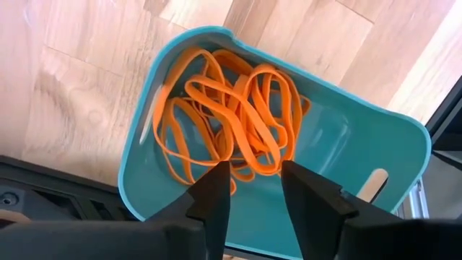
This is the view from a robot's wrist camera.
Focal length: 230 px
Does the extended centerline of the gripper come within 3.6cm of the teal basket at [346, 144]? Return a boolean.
false

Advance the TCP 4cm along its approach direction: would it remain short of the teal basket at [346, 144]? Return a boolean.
true

